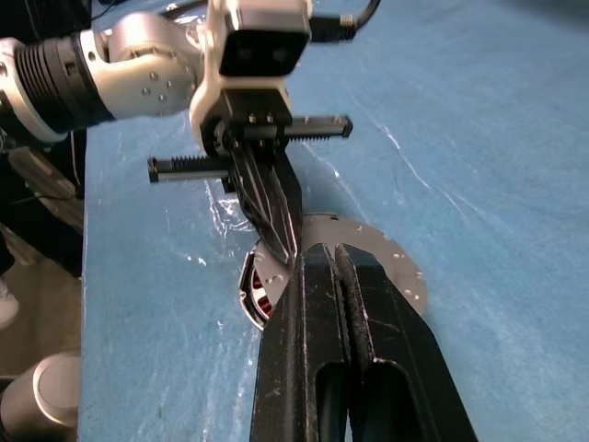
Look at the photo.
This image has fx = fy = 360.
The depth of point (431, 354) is 63 millimeters.
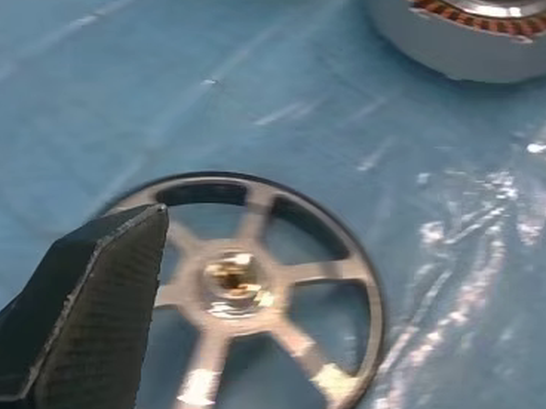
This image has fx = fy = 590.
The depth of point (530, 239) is 188 millimeters.
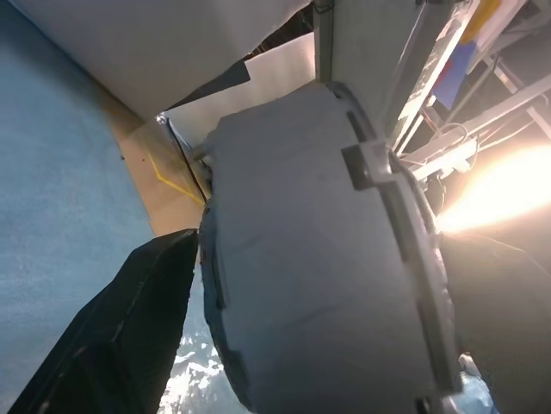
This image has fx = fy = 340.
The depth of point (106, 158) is 458 millimeters.
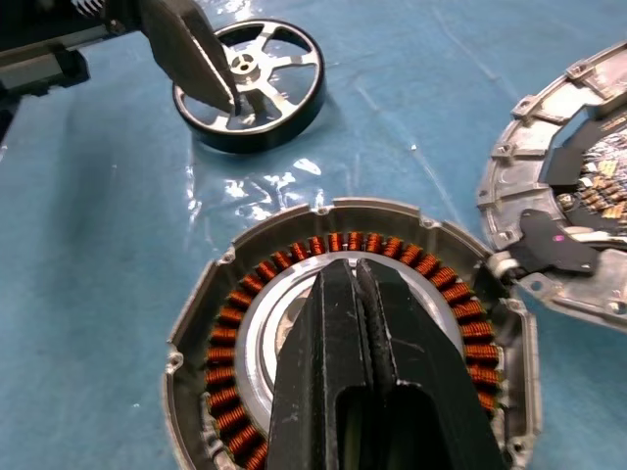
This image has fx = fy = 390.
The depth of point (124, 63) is 300 millimeters.
